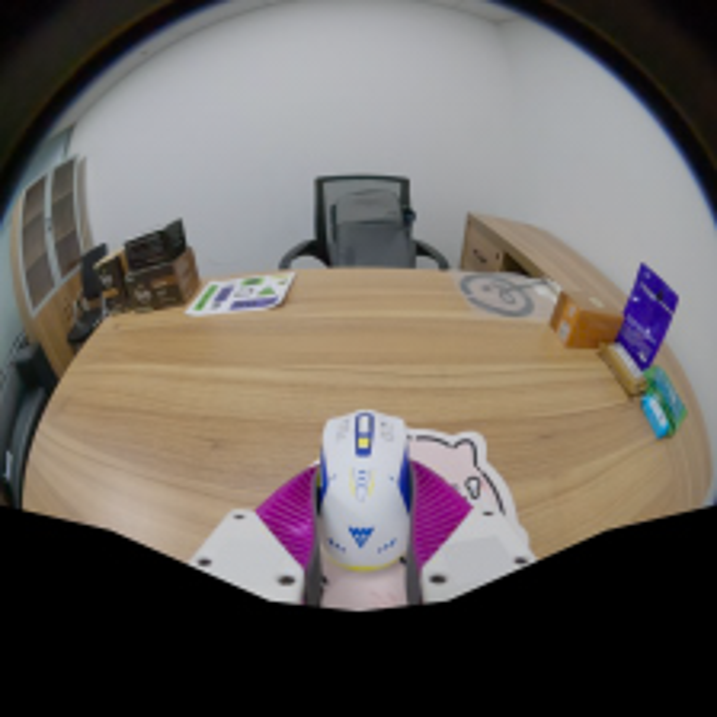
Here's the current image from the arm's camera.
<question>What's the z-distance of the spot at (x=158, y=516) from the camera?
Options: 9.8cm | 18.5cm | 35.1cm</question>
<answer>18.5cm</answer>
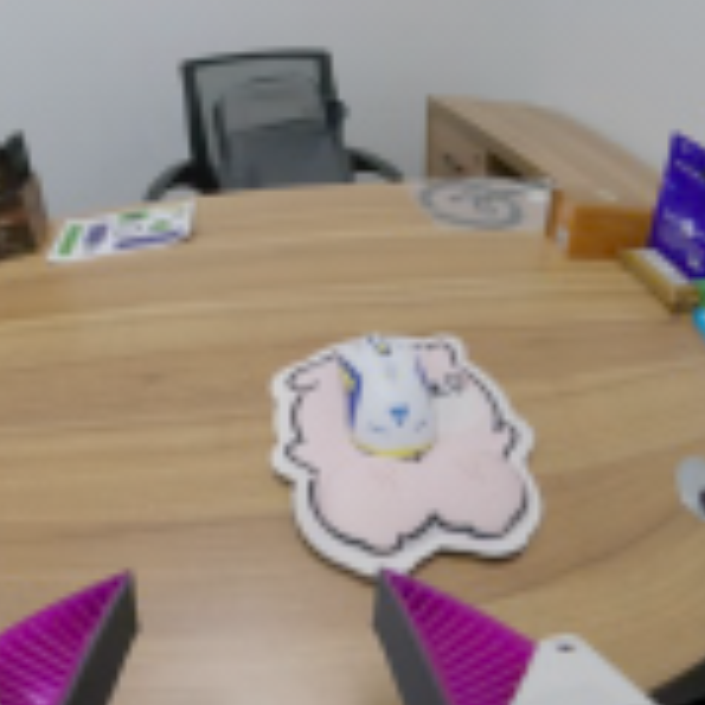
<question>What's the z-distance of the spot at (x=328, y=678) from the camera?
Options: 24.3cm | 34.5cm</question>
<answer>24.3cm</answer>
